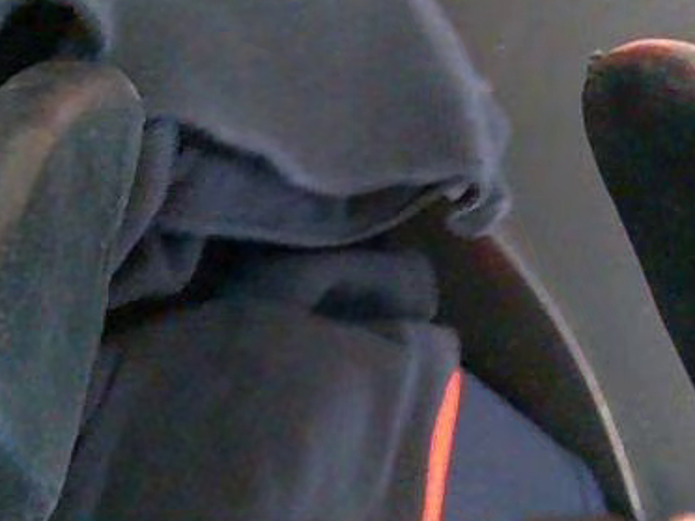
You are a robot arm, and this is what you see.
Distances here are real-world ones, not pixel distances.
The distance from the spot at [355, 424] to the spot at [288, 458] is 18 millimetres.
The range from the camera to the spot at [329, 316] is 175 millimetres.
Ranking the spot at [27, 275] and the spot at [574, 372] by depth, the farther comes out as the spot at [574, 372].
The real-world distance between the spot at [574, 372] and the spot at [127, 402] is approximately 175 millimetres.
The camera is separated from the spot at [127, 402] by 148 millimetres.
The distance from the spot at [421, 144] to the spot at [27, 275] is 89 millimetres.
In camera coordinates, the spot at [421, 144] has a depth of 139 millimetres.
